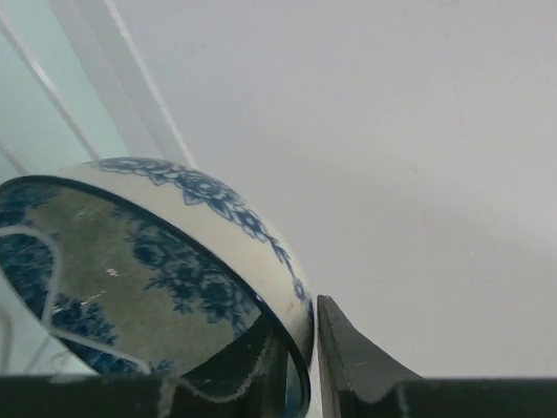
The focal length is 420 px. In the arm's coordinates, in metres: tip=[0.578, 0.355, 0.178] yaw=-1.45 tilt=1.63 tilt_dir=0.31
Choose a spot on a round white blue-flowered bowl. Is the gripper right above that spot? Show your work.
Round white blue-flowered bowl: at (175, 267)
Spot straight below the gripper: (90, 347)
Offset right in the picture ≈ -0.014 m, after correcting for the viewing angle (in raw pixels, the point is right of the landing spot)
Offset up in the picture ≈ 0.021 m
Picture right, in the arm's axes = (cos(yaw), sin(yaw)) = (cos(-1.45), sin(-1.45)) = (0.121, -0.993)
Picture up, in the arm's axes = (-sin(yaw), cos(yaw)) = (0.993, 0.121)
Move = offset right × picture right + offset up × picture up = -0.014 × (0.121, -0.993) + 0.021 × (0.993, 0.121) = (0.019, 0.016) m
Target = tip + move = (0.578, 0.355) + (0.019, 0.016) = (0.597, 0.371) m
Length of the move = √(0.019² + 0.016²) = 0.025 m
Lined up (within 0.02 m)? 0.025 ≥ 0.02, so no
